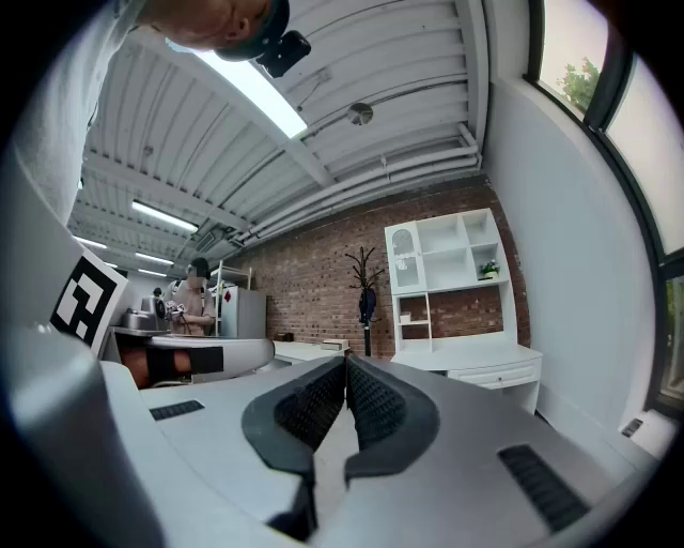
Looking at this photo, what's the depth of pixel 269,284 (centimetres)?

Roughly 268.6 centimetres.

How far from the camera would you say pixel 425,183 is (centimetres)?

Roughly 174.7 centimetres.

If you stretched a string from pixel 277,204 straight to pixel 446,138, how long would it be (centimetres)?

Roughly 264.6 centimetres.

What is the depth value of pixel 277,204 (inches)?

Roughly 98.3 inches.

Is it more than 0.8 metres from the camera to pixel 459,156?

Yes.

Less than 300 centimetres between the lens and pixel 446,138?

Yes.

